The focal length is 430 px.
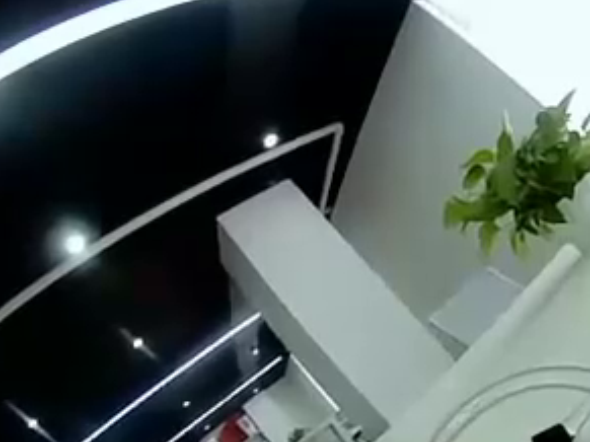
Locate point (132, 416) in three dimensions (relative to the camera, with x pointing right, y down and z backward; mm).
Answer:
(-2169, 2295, -4710)

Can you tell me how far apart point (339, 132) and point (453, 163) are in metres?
1.054

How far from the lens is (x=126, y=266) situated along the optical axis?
3364 millimetres

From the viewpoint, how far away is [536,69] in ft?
6.932

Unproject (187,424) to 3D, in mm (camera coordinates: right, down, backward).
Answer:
(-1439, 2379, -4721)

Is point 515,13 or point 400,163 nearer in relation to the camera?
point 515,13

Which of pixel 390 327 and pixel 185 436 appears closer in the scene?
pixel 390 327

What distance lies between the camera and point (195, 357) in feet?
15.318

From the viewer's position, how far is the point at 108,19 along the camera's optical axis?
5.192 ft

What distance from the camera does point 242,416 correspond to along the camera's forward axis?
4.621 m

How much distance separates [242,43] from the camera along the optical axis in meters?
2.463

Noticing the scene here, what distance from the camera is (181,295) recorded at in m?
4.039

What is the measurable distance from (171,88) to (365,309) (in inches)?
79.31

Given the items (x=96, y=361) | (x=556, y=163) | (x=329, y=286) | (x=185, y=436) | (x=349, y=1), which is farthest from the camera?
(x=185, y=436)

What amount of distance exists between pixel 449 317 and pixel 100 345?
11.269 feet

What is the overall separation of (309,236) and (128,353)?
7.717ft

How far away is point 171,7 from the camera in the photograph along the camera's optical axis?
1.739 meters

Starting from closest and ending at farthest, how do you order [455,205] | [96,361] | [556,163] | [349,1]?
[556,163]
[455,205]
[349,1]
[96,361]

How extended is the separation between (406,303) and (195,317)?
2.196m

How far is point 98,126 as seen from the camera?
2301mm

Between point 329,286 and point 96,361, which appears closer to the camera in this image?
point 329,286

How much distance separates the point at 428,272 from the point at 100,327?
9.876 feet

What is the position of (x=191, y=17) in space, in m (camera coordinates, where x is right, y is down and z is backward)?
(-0.632, -1.110, -2.148)
